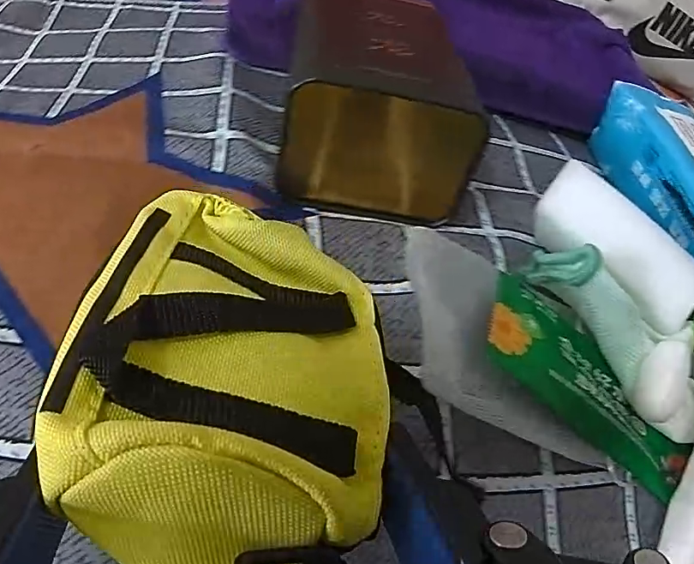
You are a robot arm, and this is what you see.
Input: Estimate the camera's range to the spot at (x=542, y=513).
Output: Close to 16.6 cm.
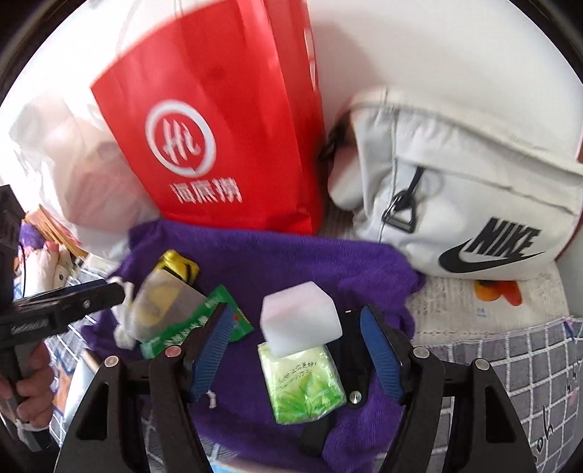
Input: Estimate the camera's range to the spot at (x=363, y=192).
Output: Close to 21.1 cm.
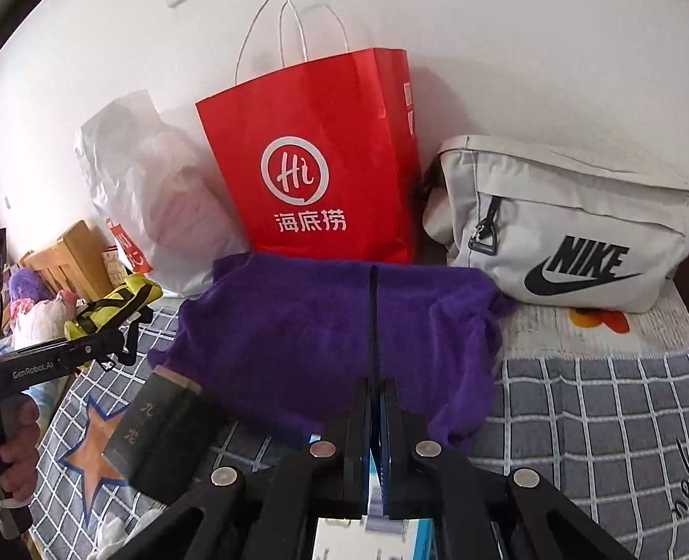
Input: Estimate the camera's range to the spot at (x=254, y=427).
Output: Close to 26.7 cm.
